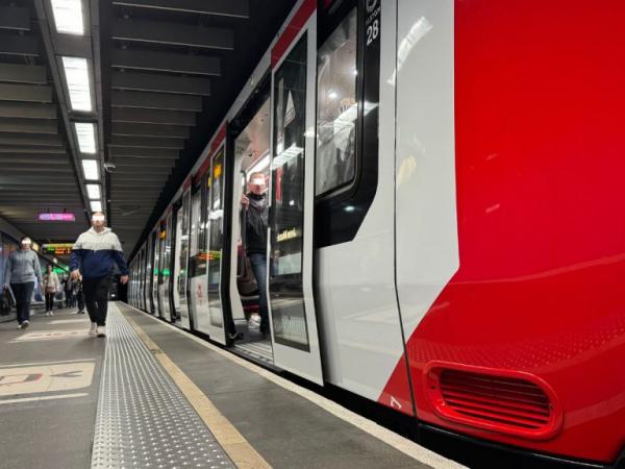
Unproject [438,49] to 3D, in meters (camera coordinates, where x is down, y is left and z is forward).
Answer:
(-0.71, -0.48, 1.94)

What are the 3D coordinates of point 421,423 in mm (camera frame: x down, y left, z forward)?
(715, -411, 1923)

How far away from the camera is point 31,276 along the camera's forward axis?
8.86 m

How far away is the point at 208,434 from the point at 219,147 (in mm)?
4826

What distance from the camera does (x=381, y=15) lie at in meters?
2.33

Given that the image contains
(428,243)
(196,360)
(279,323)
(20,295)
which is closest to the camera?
(428,243)

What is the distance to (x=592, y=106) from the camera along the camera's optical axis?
4.93ft

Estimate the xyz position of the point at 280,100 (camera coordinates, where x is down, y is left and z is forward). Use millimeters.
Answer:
(-976, 233, 3680)

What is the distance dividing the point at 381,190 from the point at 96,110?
260 inches

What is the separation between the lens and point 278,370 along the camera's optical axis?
375cm

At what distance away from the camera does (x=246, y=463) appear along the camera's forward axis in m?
1.66

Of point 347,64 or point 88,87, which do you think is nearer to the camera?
point 347,64

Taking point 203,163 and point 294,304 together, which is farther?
point 203,163

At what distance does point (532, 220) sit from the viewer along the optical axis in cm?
158

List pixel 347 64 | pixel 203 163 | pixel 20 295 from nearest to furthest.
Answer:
pixel 347 64 → pixel 203 163 → pixel 20 295

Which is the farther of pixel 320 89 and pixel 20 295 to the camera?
pixel 20 295

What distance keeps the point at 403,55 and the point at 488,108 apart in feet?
1.78

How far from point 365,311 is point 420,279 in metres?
0.44

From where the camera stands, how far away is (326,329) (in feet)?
8.69

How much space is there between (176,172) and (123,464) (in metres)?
9.40

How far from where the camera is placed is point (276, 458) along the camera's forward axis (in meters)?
1.75

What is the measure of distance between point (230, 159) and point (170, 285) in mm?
4666

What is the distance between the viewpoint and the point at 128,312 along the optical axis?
47.1ft
